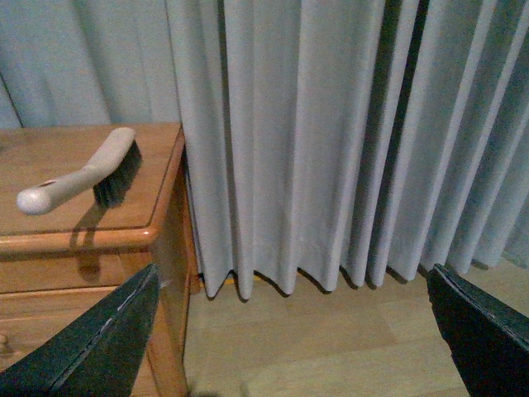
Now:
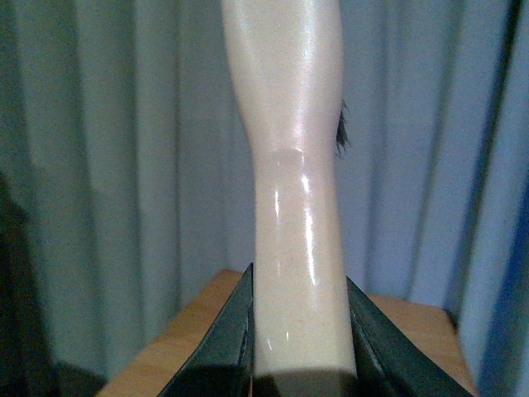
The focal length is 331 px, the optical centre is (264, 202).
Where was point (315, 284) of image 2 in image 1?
moved
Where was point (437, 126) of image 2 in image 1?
out of view
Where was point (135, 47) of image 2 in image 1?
out of view
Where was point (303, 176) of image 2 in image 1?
moved
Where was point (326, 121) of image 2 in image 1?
moved
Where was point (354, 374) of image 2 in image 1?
on the gripper
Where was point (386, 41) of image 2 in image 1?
out of view
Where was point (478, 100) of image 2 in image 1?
out of view
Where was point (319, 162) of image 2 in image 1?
moved
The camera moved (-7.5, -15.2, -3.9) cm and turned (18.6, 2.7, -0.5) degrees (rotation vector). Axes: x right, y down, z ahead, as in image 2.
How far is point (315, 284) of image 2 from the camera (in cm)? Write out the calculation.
Match in image 1: it moved, so can't triangulate
Depth ≈ 7.5 cm
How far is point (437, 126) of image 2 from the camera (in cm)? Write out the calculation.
Match in image 1: out of view, so can't triangulate
Depth ≈ 56.1 cm
